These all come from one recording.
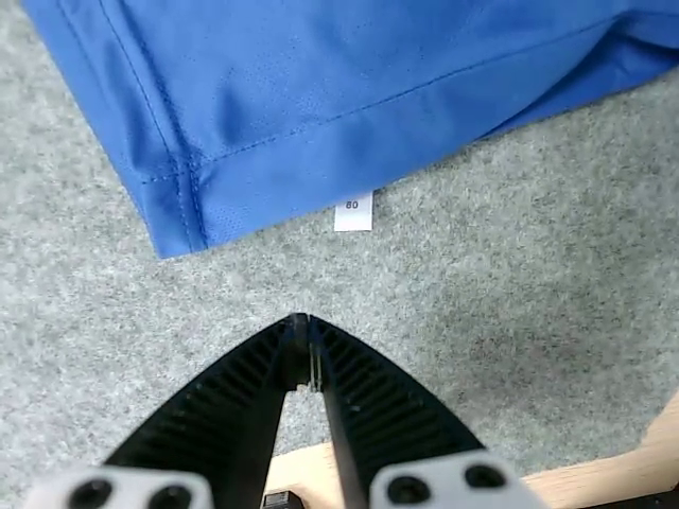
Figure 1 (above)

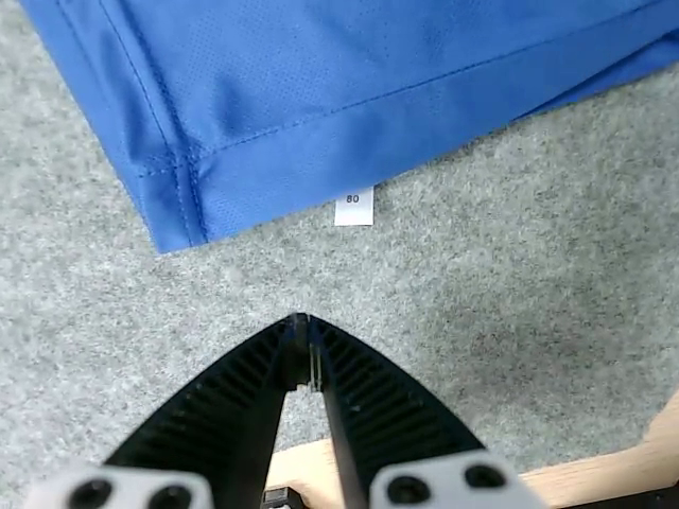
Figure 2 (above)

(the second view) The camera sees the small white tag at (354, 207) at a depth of 17.9 centimetres.
